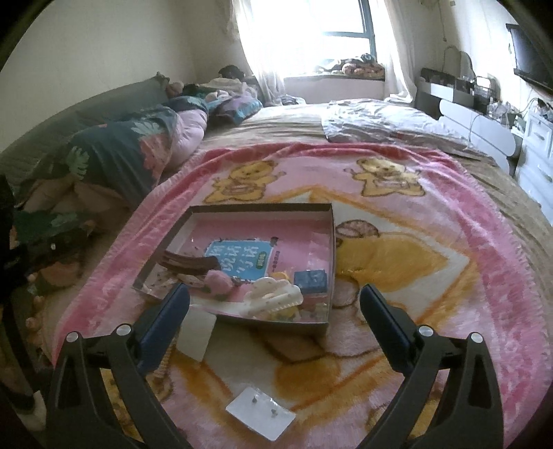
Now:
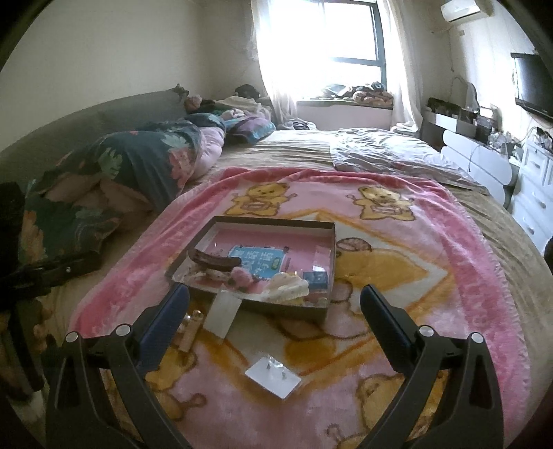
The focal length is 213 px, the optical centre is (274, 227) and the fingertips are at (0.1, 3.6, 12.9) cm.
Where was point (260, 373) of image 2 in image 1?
[244, 409]
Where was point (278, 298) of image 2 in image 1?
[262, 311]
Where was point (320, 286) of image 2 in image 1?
[317, 290]
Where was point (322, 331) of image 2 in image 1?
[323, 349]
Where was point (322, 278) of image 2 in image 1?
[319, 279]
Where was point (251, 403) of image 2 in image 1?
[237, 442]
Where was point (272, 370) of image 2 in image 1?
[259, 405]
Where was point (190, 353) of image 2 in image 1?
[165, 379]
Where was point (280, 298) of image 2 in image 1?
[264, 311]
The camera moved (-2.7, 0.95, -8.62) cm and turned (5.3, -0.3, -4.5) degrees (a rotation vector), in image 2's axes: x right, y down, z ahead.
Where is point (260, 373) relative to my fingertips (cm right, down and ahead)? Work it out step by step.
In image 1: (244, 409)
Lens distortion: too large to triangulate
Estimated depth ≈ 22.3 cm
Right of the camera ≈ -1.8 cm
Down from the camera ≈ 18.6 cm
From the fingertips = (right, down, depth) - fingertips = (-1.8, 18.6, 22.3) - (0.1, 3.6, 12.9) = (-1.9, 15.0, 9.4) cm
Would closing now pinch that exact spot? no
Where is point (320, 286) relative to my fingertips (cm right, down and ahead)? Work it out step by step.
In image 1: (317, 290)
Lens distortion: small
Corrected for the turn = (317, 290) rotated by (-5.3, 0.3, 4.5) degrees = (314, 316)
Shift in y = 316 - 286 = 30 px
Pixels from centre = 316 - 227 = 89 px
Depth = (focal length · move down - pixels from centre · move ahead) / shift = (213 · 0.95 - 89 · (-8.62)) / 30 = (202.35 - (-767.18)) / 30 = 969.53 / 30 = 32.3 cm
Right of the camera ≈ 7.4 cm
Down from the camera ≈ 9.4 cm
From the fingertips = (right, down, depth) - fingertips = (7.4, 9.4, 32.3) - (0.1, 3.6, 12.9) = (7.3, 5.8, 19.4) cm
Would closing now pinch that exact spot? no
